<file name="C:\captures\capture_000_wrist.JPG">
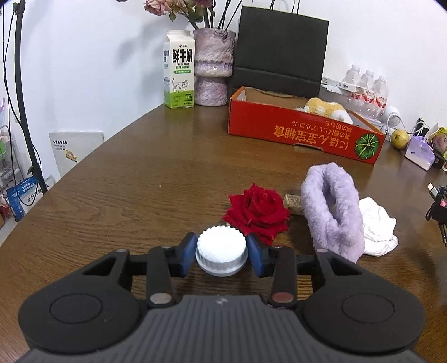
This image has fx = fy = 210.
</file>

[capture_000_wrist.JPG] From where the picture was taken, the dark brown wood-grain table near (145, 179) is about 9.9 inches away.
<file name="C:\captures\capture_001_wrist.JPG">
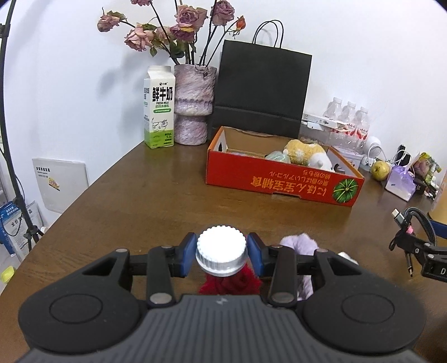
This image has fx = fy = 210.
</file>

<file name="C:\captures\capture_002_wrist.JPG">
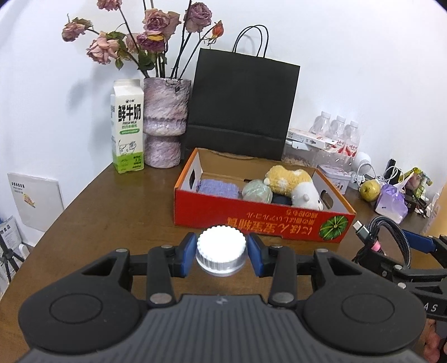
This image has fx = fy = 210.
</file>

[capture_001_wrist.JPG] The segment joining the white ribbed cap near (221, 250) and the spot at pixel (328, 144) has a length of 25.3 inches.
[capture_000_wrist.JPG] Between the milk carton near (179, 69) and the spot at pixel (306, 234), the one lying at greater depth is the milk carton near (179, 69).
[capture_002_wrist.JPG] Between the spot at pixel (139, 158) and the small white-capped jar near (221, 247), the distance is 17.3 inches.
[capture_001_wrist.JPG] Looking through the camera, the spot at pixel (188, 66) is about 19.0 inches away.
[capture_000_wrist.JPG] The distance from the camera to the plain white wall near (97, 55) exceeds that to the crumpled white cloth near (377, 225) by 16.6 inches.
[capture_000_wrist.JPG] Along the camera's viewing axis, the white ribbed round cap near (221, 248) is 5.2 inches out.
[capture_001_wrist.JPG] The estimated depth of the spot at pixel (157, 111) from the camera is 20.2 inches.
